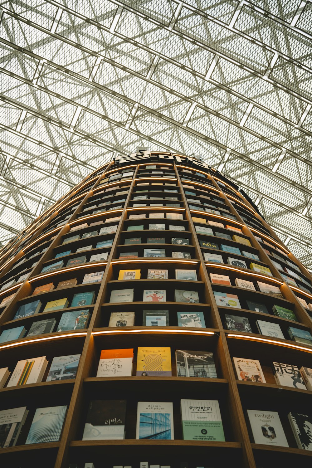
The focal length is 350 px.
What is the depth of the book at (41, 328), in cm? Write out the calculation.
Endpoints: (27, 336), (55, 319)
Real span ~ 33.1 cm
Apparent span = sqrt((55 - 27)**2 + (336 - 319)**2) = 33 px
Distance from the camera = focal length * real span / apparent span = 350 * 33.1 / 33 = 351.1 cm
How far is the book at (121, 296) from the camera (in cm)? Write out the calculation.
Endpoints: (110, 297), (133, 295)
Real span ~ 25.6 cm
Apparent span = sqrt((133 - 110)**2 + (297 - 295)**2) = 23 px
Distance from the camera = focal length * real span / apparent span = 350 * 25.6 / 23 = 389.6 cm
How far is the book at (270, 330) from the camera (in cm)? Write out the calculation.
Endpoints: (256, 320), (284, 339)
Real span ~ 34.0 cm
Apparent span = sqrt((284 - 256)**2 + (339 - 320)**2) = 34 px
Distance from the camera = focal length * real span / apparent span = 350 * 34.0 / 34 = 350.0 cm
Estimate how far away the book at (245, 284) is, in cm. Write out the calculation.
Endpoints: (234, 282), (254, 287)
Real span ~ 24.9 cm
Apparent span = sqrt((254 - 234)**2 + (287 - 282)**2) = 21 px
Distance from the camera = focal length * real span / apparent span = 350 * 24.9 / 21 = 415.0 cm
